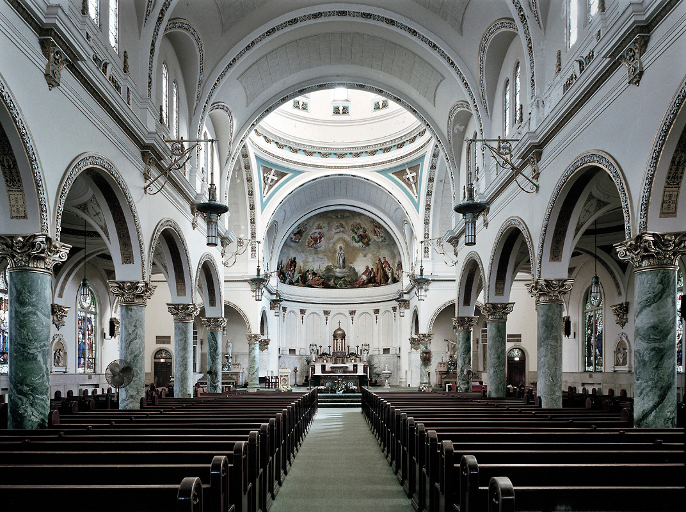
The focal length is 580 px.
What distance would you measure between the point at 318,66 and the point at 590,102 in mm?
13061

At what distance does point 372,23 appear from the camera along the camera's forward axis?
18.4 metres

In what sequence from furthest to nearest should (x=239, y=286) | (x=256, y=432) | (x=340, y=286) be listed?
(x=340, y=286) > (x=239, y=286) > (x=256, y=432)

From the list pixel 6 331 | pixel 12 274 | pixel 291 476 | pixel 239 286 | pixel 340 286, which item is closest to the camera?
pixel 12 274

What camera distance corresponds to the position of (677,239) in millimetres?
8641

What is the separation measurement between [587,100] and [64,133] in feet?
30.5

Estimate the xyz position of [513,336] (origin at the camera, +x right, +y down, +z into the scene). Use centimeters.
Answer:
(923, 438, 3133)

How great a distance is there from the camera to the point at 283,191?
108 feet

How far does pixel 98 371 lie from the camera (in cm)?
2805

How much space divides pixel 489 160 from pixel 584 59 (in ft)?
24.5

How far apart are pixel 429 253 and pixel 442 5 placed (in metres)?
16.8

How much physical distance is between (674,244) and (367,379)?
2951cm

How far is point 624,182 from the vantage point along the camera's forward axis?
918 cm

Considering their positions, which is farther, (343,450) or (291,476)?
(343,450)

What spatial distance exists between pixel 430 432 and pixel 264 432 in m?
2.23

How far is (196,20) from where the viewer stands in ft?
52.4

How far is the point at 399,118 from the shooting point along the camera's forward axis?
31906 millimetres

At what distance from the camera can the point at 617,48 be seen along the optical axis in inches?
361

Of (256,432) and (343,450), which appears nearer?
(256,432)

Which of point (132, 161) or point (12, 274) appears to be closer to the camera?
point (12, 274)

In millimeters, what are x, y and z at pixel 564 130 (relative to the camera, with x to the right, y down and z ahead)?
(4609, -2621, 12070)

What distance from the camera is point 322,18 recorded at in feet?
59.8

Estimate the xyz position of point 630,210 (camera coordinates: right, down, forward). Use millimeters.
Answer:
(4459, -699, 8977)
